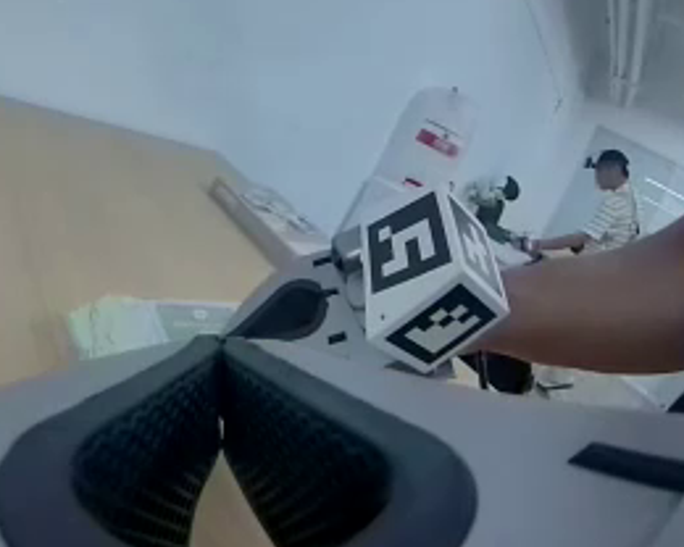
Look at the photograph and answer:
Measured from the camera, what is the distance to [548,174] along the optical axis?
14.838 ft

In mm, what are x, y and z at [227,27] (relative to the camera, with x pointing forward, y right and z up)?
(861, -271, 629)

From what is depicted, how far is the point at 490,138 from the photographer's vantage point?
8.680 feet

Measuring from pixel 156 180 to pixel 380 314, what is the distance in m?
0.606

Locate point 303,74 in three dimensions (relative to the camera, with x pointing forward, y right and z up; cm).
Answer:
(115.8, -9.7, 62.1)

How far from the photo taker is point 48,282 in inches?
13.00

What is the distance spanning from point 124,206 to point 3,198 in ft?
0.626

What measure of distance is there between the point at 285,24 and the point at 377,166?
0.907 metres

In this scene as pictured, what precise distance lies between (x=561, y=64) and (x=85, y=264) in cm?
389.3

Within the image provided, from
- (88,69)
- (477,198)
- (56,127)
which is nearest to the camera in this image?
(56,127)

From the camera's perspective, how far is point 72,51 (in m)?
0.619

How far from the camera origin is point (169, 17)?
732 mm

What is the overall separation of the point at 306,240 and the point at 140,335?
47.6 centimetres

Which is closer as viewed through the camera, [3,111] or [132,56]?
[3,111]

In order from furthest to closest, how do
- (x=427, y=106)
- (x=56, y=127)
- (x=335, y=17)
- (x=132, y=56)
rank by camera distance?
(x=427, y=106), (x=335, y=17), (x=132, y=56), (x=56, y=127)

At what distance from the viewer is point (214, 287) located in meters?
0.517

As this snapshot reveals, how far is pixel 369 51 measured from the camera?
4.305 ft

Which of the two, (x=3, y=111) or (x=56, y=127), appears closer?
(x=3, y=111)

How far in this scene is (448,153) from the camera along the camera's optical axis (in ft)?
5.617

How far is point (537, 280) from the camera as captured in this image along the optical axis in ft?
0.949

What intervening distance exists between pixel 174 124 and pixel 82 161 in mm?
426

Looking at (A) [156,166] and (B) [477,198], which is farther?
(B) [477,198]

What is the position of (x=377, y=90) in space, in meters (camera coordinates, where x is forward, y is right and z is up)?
(1.483, 0.168, 0.699)
